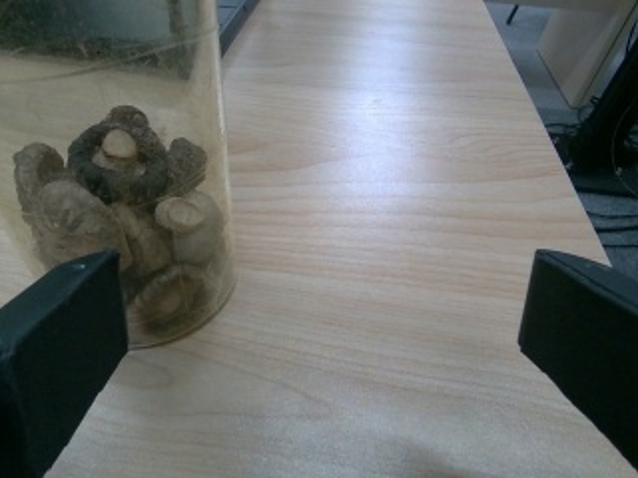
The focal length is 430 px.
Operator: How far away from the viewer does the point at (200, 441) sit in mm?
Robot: 116 millimetres.
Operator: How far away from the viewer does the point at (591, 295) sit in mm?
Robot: 78 millimetres.
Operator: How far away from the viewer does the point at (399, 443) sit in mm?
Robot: 121 millimetres.
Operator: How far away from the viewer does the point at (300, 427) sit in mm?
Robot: 122 millimetres.
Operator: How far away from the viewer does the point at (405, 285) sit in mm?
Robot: 161 millimetres.
